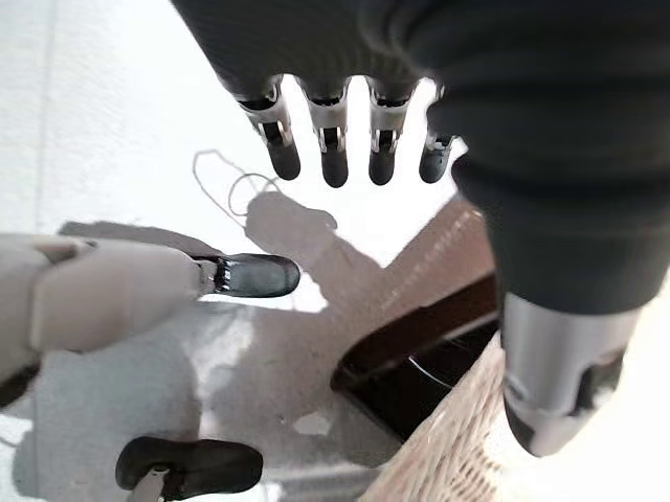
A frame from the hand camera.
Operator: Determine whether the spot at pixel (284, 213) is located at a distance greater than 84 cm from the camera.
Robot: no
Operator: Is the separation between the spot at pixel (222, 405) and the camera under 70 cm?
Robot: yes
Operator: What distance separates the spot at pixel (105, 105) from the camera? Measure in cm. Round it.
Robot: 46
